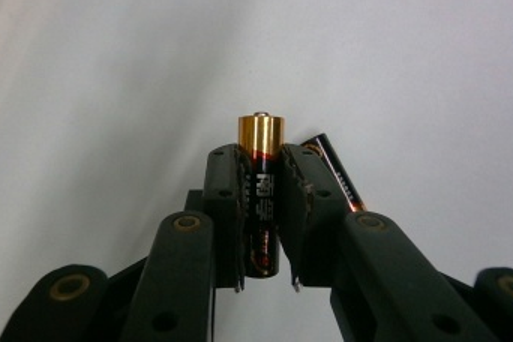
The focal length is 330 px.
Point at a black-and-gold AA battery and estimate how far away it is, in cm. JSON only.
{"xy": [261, 128], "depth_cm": 8.4}
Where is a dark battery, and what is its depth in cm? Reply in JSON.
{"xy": [318, 143], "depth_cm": 14.3}
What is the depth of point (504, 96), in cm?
15.3
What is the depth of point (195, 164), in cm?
15.9
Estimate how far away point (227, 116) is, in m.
0.160
